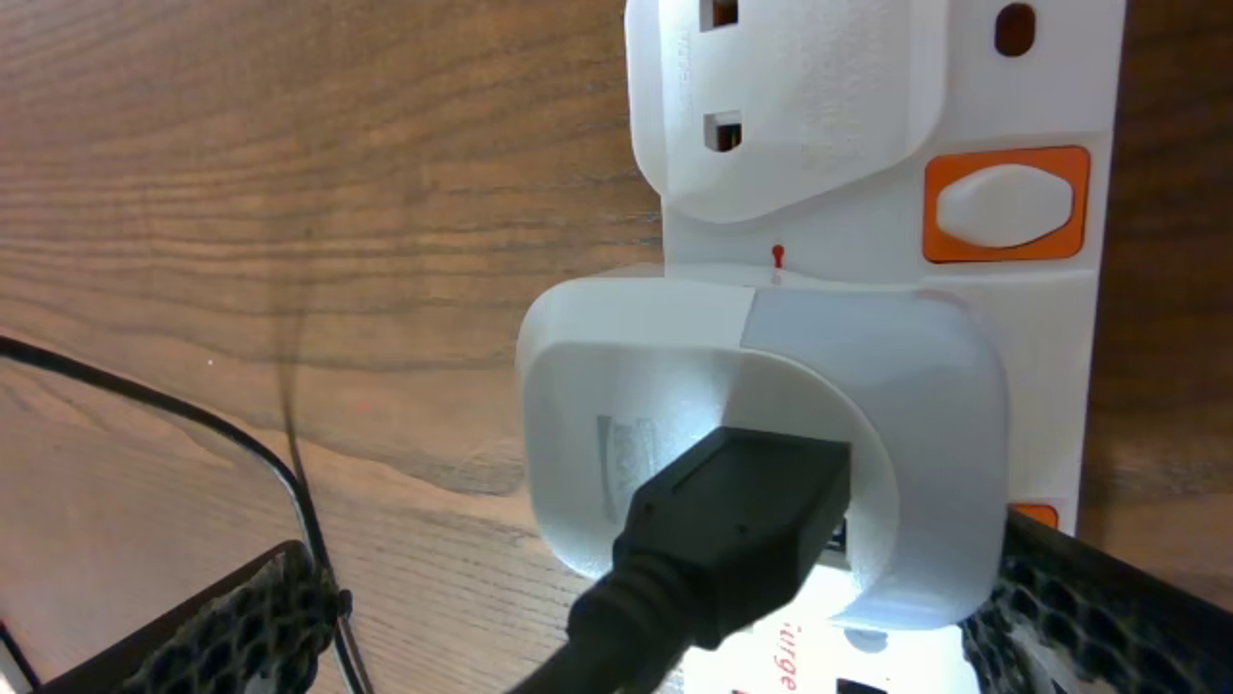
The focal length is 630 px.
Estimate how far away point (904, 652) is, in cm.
10.6
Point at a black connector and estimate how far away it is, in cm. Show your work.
Location: (738, 509)
Edge pixels: (623, 532), (760, 618)
Size in pixels = √((760 − 623)² + (618 − 532)²) = 162 px
Real size ≈ 1.3 cm
Distance from the camera = focal length × real size / size in pixels = 630 × 1.3 / 162 = 5.1 cm
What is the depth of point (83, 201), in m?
0.256
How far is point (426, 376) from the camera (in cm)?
18.4
